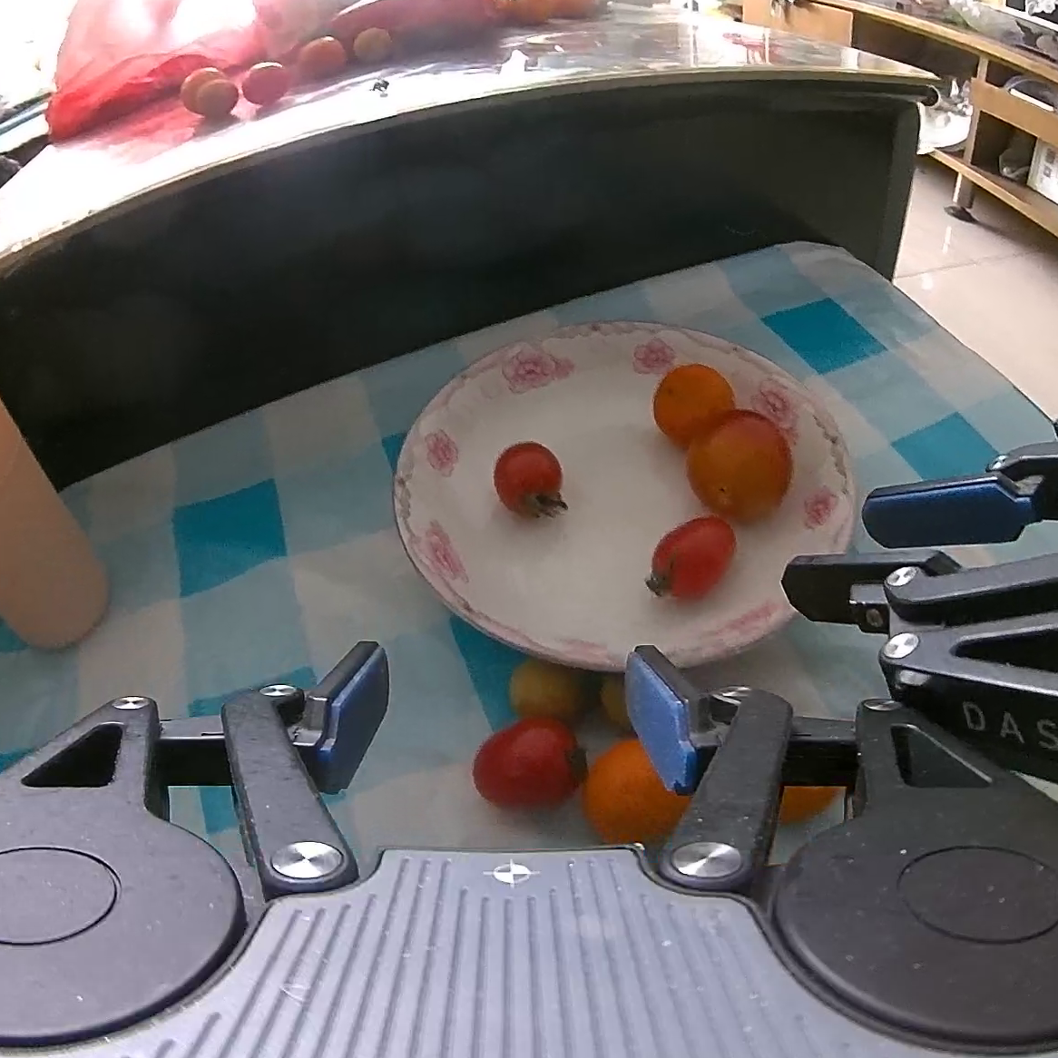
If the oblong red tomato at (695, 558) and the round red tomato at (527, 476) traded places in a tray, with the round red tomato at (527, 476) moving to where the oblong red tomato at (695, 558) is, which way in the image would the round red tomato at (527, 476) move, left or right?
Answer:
right
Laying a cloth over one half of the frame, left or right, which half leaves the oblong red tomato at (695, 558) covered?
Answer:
right
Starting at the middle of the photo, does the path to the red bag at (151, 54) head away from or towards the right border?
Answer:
away from
